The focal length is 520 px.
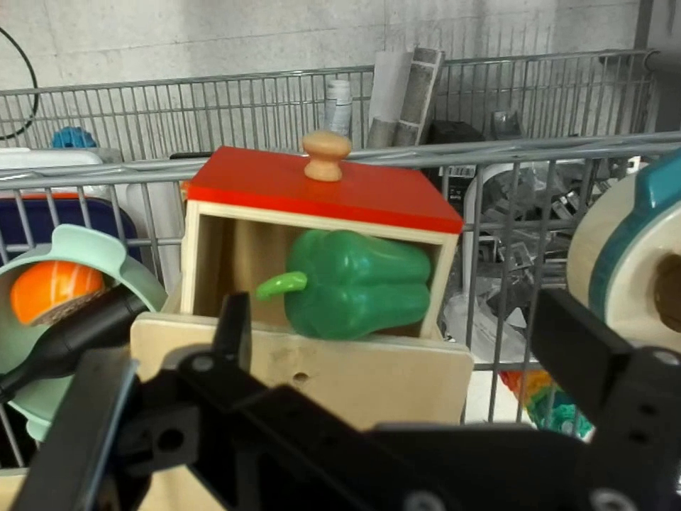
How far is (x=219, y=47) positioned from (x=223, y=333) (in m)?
0.903

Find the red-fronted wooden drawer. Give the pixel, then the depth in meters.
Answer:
(316, 187), 0.226 meters

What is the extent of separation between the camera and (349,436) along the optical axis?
0.085m

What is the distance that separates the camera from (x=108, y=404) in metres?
0.096

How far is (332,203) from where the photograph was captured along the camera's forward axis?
0.209 metres

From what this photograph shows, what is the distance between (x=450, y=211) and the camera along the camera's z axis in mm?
221

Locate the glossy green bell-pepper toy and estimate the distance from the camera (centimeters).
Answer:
(355, 287), 19.5 centimeters

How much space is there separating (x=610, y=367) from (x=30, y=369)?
0.289m

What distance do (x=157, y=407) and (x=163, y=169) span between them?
23.2 centimetres

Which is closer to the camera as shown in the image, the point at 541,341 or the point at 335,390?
the point at 541,341

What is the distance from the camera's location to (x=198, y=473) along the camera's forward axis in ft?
0.363

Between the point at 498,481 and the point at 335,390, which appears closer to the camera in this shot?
the point at 498,481

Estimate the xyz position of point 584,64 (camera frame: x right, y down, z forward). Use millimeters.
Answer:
(401, -316, 896)

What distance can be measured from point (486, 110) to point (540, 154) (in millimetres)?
609

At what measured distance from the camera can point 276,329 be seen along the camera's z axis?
0.721 ft

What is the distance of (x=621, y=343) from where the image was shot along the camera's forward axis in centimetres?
13.2

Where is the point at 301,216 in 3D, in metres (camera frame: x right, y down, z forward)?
(-0.016, -0.016, 0.210)

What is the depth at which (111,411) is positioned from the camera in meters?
0.094

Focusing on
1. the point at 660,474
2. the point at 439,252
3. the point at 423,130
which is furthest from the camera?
the point at 423,130
